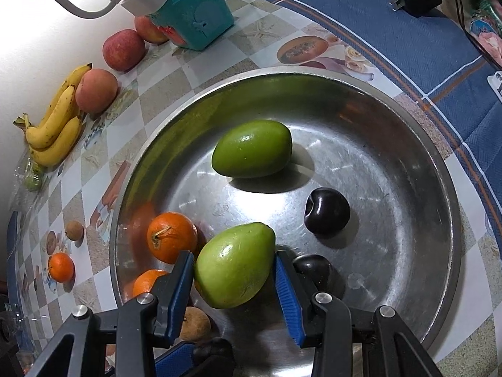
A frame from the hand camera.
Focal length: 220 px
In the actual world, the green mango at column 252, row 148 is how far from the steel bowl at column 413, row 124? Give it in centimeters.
The green mango and the steel bowl sit about 9.8 cm from each other.

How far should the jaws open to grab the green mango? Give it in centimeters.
For the green mango, the width is 3.6 cm.

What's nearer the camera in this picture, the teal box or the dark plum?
Checking the teal box against the dark plum, the one with less depth is the dark plum.

